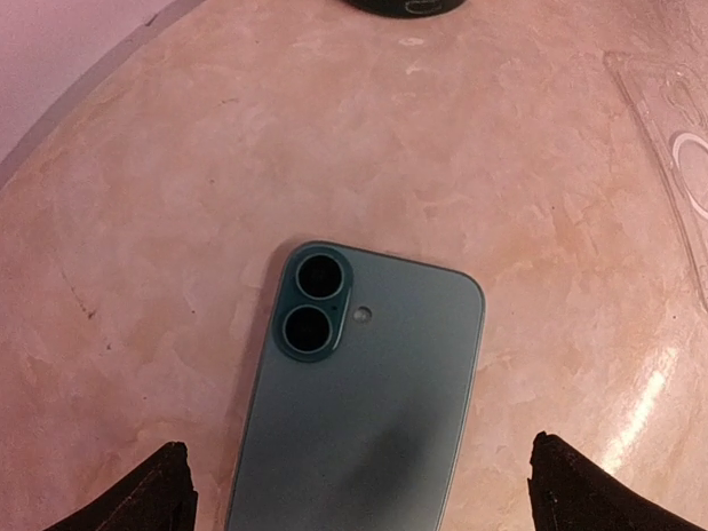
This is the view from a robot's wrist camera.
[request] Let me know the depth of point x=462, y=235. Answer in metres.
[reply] 0.149
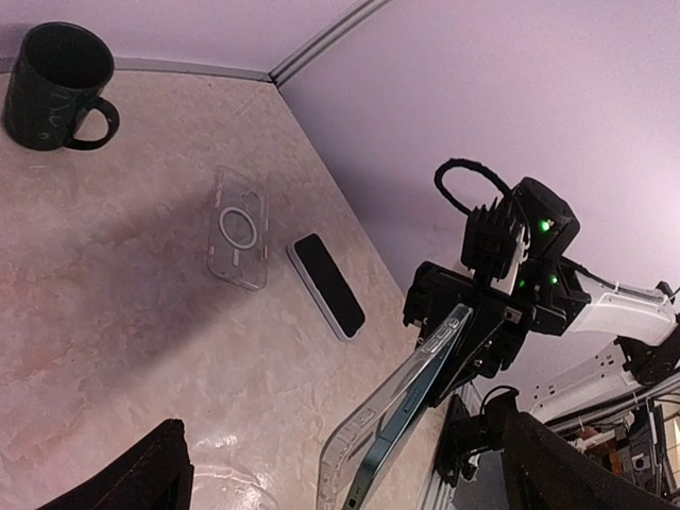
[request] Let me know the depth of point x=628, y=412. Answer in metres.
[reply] 0.650
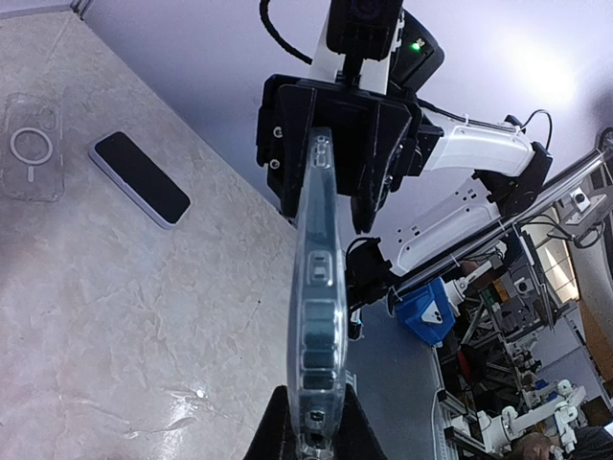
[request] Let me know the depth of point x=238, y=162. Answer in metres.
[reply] 0.707
